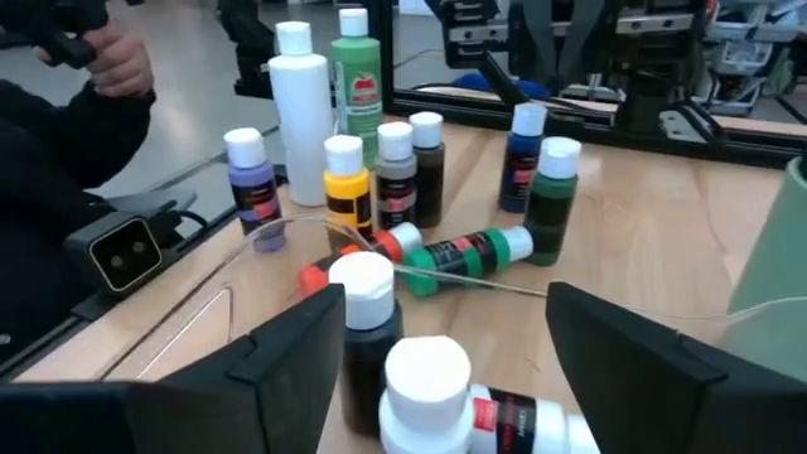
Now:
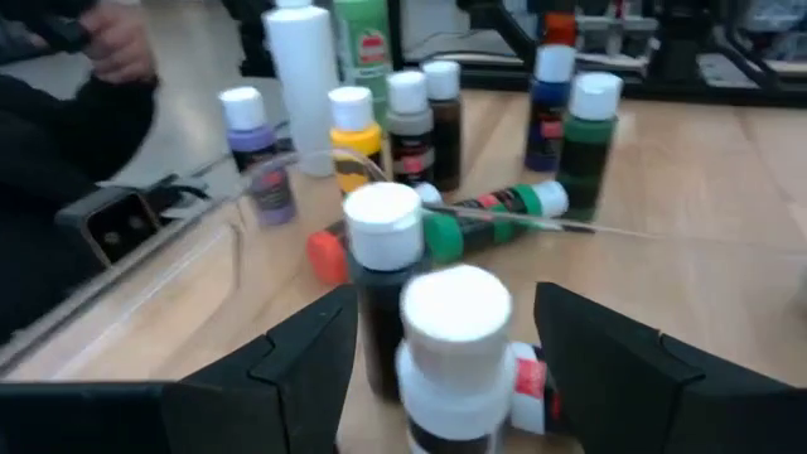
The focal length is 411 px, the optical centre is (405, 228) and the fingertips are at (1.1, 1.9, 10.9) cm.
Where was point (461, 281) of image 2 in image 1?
[432, 349]
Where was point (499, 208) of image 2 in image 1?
[472, 252]
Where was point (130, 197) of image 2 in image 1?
[134, 223]
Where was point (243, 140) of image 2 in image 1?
[243, 177]
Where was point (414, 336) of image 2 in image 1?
[392, 393]
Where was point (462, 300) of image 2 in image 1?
[432, 366]
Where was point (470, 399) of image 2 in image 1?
[434, 440]
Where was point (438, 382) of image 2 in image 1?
[412, 428]
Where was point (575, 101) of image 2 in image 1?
[542, 162]
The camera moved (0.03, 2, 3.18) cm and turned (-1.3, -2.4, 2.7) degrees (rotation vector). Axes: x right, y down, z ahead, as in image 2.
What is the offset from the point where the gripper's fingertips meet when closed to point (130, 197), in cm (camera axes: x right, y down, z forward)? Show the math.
Match in image 1: (134, 223)
Lens distortion: small
Corrected for the turn = (134, 223) rotated by (1.3, 2.4, -2.7) degrees = (158, 226)
Disparity in y = 226 - 197 = 29 px
Pixels from centre = 226 - 228 = -2 px
Depth = (focal length * move down - pixels from centre * move ahead) / disparity = (411 * 2 - (-2) * 3.18) / 29 = (822 - (-6.36)) / 29 = 828.36 / 29 = 28.6 cm
Right of the camera ≈ -19.3 cm
Down from the camera ≈ -2.2 cm
Offset = (right, down, depth) - fingertips = (-19.3, -2.2, 28.6) - (1.1, 1.9, 10.9) = (-20.4, -4.1, 17.7) cm
Would the fingertips close on that exact spot? no
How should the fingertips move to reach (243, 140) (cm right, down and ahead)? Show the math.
Match in image 1: (243, 177)
Lens distortion: small
Corrected for the turn = (243, 177) rotated by (1.3, 2.4, -2.7) degrees = (260, 176)
Disparity in y = 176 - 140 = 36 px
Pixels from centre = 176 - 228 = -52 px
Depth = (focal length * move down - pixels from centre * move ahead) / disparity = (411 * 2 - (-52) * 3.18) / 36 = (822 - (-165.36)) / 36 = 987.36 / 36 = 27.4 cm
Right of the camera = (x - centre x) * depth / focal length = (243 - 405) * 27.4 / 411 = -10.8 cm
Down from the camera = (y - centre y) * depth / focal length = (140 - 228) * 27.4 / 411 = -5.9 cm
Offset = (right, down, depth) - fingertips = (-10.8, -5.9, 27.4) - (1.1, 1.9, 10.9) = (-11.9, -7.8, 16.5) cm
Would the fingertips close on that exact spot? no
